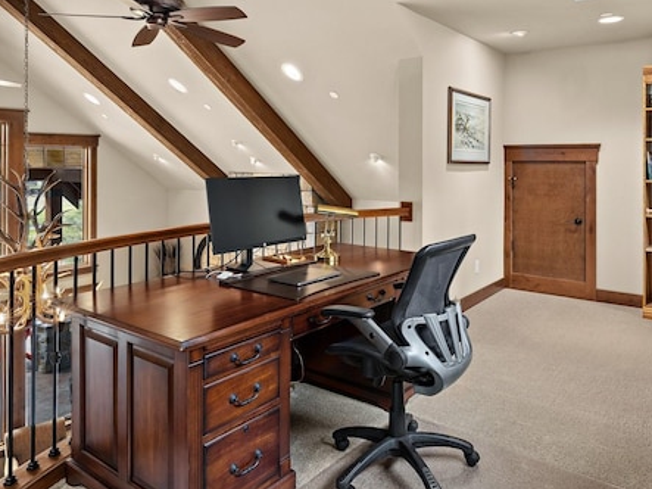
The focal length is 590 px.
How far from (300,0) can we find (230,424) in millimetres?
3341

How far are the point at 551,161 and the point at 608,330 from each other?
6.29 feet

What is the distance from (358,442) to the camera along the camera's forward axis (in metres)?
2.83

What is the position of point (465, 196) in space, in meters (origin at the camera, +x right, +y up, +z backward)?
(1.29, 0.44, -5.35)

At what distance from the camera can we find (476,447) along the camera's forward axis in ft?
9.02

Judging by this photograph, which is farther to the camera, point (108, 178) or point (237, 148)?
point (108, 178)

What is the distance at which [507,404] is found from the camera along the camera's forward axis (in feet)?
10.6

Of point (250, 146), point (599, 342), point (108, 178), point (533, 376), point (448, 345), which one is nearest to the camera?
point (448, 345)

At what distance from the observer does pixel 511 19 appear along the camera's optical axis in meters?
4.52

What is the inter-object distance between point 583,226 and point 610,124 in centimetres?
100

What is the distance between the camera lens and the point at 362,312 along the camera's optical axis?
2.32 meters

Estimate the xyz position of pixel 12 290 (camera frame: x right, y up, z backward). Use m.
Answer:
(-1.91, -0.28, -3.69)

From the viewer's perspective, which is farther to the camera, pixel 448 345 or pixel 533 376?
pixel 533 376

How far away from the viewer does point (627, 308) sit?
17.6 feet

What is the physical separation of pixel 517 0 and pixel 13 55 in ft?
19.9

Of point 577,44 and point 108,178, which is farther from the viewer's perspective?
point 108,178

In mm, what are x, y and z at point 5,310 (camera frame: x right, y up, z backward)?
(-2349, -481, -4426)

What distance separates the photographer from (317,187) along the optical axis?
6498 millimetres

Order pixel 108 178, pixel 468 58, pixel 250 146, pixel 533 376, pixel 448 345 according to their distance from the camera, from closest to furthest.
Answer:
pixel 448 345 → pixel 533 376 → pixel 468 58 → pixel 250 146 → pixel 108 178

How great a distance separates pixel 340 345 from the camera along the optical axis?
2.53 meters

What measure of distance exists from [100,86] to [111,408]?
537 centimetres

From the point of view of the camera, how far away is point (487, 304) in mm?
5548

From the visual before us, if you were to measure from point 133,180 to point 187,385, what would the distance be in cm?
766
